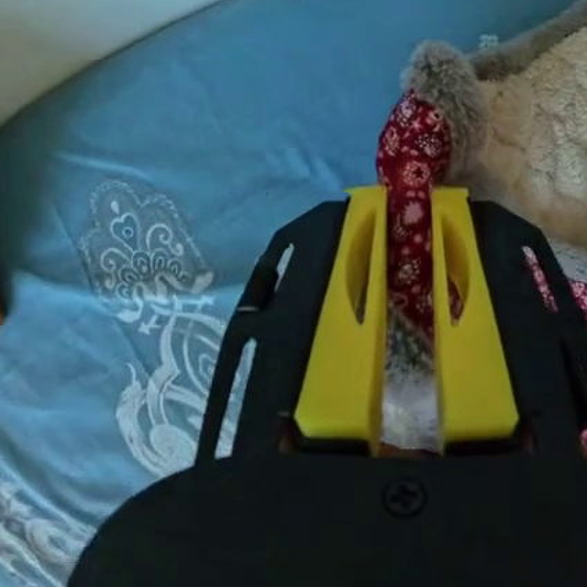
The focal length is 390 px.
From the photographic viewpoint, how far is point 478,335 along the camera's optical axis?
74 millimetres

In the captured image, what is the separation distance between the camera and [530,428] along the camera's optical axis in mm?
59

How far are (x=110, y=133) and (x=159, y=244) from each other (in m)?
0.108

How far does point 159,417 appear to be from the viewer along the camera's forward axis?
0.339 metres

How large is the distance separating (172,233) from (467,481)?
30.0 cm

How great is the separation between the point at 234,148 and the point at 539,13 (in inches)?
12.63

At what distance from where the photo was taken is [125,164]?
31.3 centimetres

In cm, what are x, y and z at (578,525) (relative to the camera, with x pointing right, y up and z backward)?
(3.7, -3.7, -4.2)

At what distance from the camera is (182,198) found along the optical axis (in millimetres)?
311

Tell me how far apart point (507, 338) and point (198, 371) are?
0.953 ft

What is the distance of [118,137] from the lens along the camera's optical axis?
1.020ft

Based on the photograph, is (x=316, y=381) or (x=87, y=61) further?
(x=87, y=61)

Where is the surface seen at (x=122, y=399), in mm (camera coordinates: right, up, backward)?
(-155, -97, -341)

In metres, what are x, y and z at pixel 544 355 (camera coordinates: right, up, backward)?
(0.048, -0.014, -0.066)

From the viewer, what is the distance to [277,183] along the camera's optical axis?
0.987 ft

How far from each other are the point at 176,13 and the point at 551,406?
0.390 meters

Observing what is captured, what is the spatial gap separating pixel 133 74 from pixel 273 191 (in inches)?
6.73

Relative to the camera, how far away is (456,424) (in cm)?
6.5

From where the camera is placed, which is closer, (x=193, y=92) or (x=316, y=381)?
(x=316, y=381)

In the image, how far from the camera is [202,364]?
328mm

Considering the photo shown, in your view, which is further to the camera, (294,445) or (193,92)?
(193,92)
